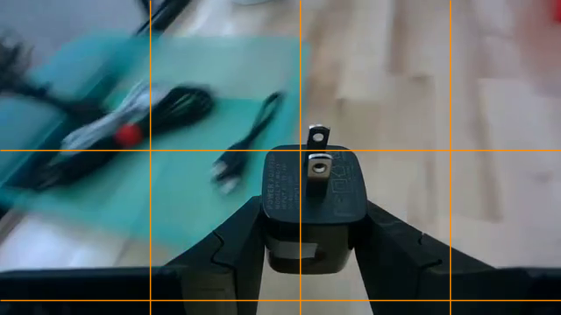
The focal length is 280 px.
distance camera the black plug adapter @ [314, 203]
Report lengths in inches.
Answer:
3.4
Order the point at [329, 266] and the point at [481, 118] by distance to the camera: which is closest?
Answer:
point at [329, 266]
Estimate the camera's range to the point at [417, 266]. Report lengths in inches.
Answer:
2.4
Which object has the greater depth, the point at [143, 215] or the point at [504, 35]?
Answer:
point at [504, 35]
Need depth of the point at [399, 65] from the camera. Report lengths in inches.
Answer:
13.8
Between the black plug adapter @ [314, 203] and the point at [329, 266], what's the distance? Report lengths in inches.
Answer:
1.1
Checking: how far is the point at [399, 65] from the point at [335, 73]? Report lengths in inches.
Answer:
3.1
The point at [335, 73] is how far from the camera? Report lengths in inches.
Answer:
14.1
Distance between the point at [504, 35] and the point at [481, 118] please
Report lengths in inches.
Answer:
6.5
